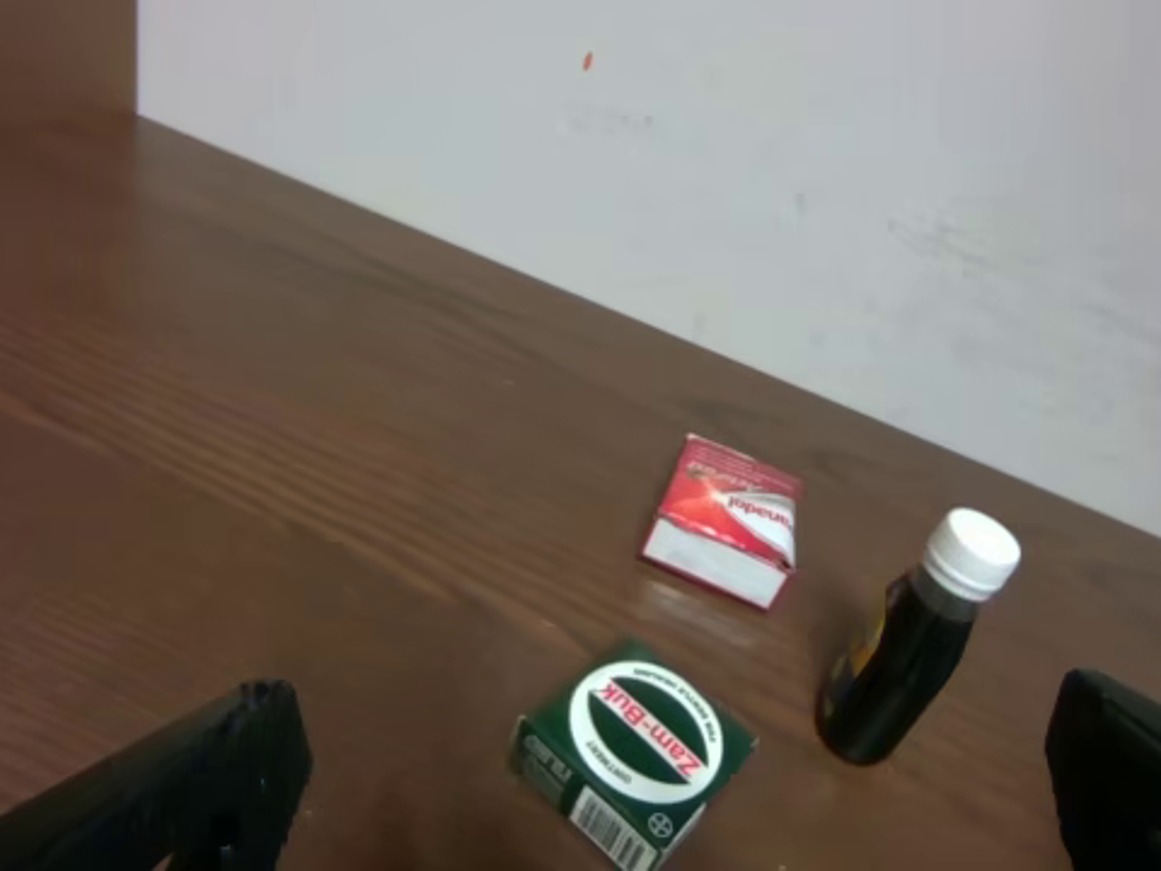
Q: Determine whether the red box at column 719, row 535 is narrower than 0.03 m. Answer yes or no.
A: no
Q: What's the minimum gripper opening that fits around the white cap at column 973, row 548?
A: 0.028 m
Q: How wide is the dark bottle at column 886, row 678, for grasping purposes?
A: 0.032 m
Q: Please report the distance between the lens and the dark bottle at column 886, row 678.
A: 0.301 m
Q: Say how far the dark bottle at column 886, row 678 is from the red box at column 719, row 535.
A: 0.100 m
